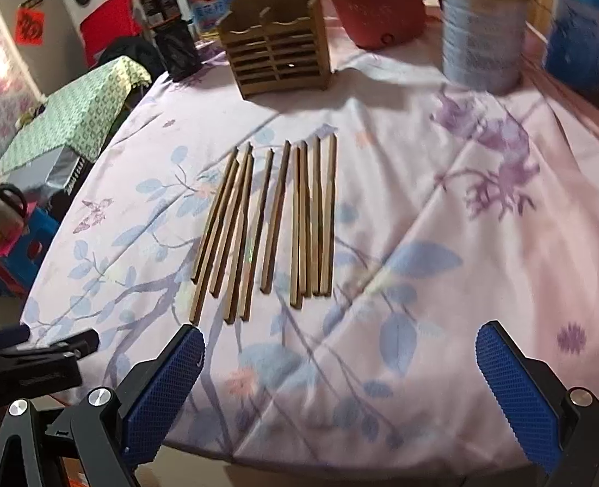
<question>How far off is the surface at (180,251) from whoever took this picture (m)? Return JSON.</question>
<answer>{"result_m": 0.342}</answer>
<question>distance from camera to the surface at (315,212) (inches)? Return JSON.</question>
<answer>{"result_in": 12.8}</answer>
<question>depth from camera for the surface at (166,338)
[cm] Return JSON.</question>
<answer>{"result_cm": 28.0}</answer>
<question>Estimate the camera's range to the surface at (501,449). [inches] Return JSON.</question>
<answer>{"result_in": 6.7}</answer>
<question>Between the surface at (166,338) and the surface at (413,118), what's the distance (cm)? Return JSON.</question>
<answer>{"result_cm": 37.5}</answer>
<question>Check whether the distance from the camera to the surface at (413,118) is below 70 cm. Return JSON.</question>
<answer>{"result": true}</answer>
